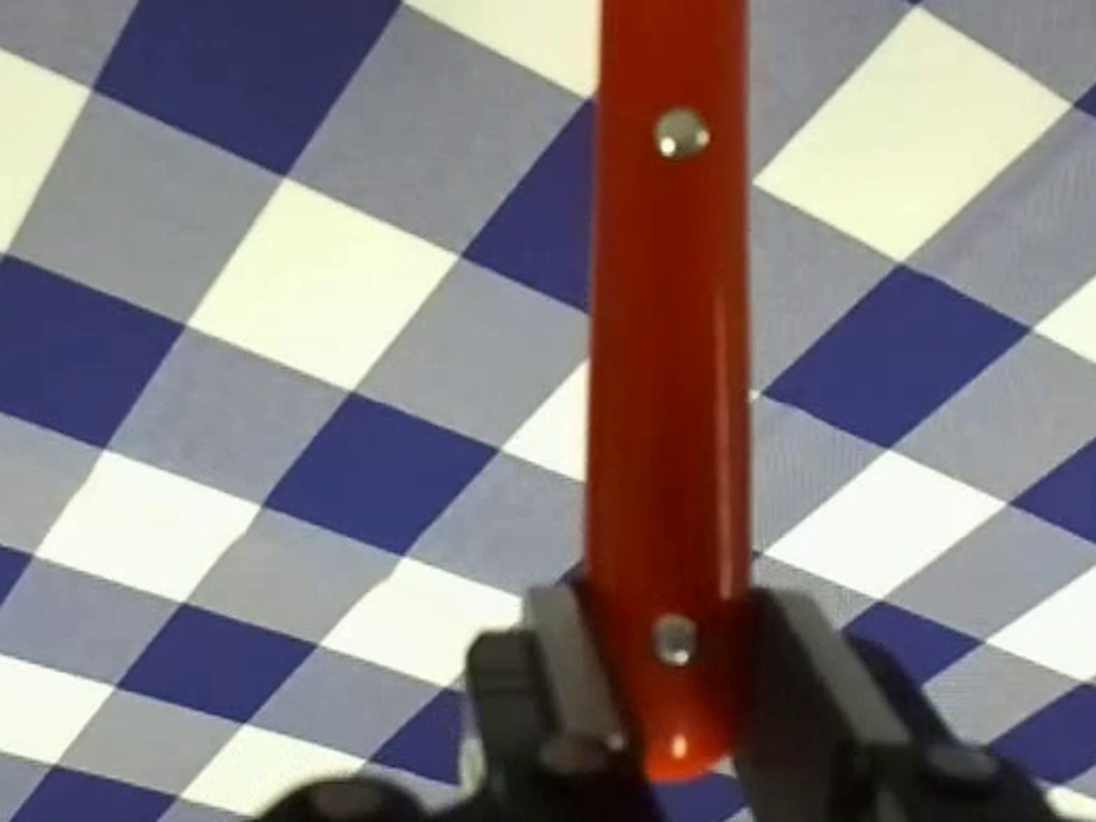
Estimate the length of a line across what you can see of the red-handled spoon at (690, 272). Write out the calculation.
Actual span ≈ 1.6 cm
Edge pixels: (591, 272), (749, 272)
Span in pixels = 749 − 591 = 158 px
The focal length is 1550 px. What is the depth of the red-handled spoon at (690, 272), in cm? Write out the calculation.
Depth = focal length × actual span ÷ span in pixels = 1550 × 1.6 ÷ 158 = 15.7 cm
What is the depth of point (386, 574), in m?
0.394
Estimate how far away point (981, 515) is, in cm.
38.5
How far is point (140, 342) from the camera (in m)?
0.332
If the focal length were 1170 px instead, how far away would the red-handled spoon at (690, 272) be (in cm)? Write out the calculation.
Depth = focal length × actual span ÷ span in pixels = 1170 × 1.6 ÷ 158 = 11.8 cm
